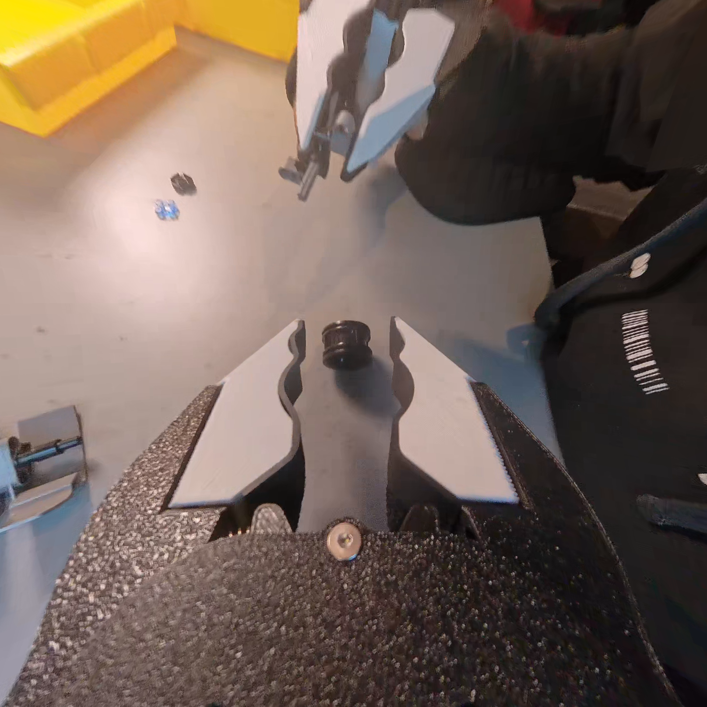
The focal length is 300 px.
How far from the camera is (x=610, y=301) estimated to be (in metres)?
0.19

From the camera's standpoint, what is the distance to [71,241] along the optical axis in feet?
0.65

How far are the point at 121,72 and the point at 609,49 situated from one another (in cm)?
42.2

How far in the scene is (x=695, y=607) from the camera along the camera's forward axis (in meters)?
0.13

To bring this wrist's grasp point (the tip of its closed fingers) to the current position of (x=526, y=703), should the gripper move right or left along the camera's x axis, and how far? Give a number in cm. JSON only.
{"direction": "right", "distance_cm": 2.1}

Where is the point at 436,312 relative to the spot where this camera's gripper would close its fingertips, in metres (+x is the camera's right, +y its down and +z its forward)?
(0.063, -0.017, 0.073)

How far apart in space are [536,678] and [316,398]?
0.499 ft

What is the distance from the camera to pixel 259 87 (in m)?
0.31

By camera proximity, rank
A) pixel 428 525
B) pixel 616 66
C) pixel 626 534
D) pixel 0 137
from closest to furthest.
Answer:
1. pixel 428 525
2. pixel 626 534
3. pixel 0 137
4. pixel 616 66

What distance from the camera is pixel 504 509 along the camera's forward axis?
0.202 ft

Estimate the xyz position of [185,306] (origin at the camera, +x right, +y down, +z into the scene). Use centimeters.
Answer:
(-11.0, -3.1, 19.3)

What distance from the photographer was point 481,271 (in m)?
0.25

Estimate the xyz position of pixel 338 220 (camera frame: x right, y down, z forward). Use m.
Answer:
(-0.013, -0.112, 0.248)

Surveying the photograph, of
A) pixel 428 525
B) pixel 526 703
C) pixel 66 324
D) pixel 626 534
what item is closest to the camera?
pixel 526 703

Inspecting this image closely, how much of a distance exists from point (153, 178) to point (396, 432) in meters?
0.28

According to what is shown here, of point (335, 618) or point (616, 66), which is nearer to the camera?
point (335, 618)

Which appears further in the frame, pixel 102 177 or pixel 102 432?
pixel 102 177

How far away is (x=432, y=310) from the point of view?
0.739ft

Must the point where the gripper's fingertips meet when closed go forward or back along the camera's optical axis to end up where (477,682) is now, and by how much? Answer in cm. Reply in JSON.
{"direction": "back", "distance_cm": 11.4}

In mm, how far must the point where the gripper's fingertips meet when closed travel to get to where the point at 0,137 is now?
314

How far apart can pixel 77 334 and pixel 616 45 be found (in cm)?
46.1

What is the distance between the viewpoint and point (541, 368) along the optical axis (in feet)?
0.72

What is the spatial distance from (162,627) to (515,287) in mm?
281

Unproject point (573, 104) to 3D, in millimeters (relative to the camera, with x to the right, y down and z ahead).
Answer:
(196, -221, 264)

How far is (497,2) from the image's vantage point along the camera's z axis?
0.67m

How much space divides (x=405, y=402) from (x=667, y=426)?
0.14 meters

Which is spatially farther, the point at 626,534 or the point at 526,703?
the point at 626,534
